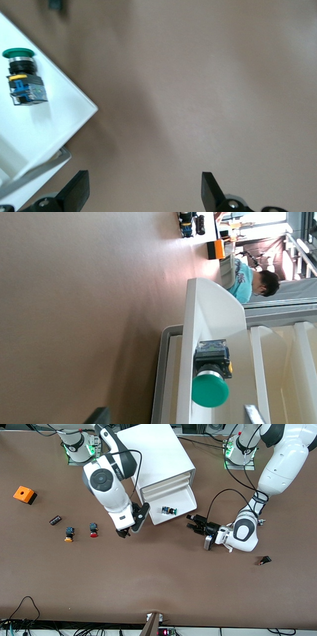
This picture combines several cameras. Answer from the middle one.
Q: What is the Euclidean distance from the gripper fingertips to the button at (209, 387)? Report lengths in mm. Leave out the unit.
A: 68
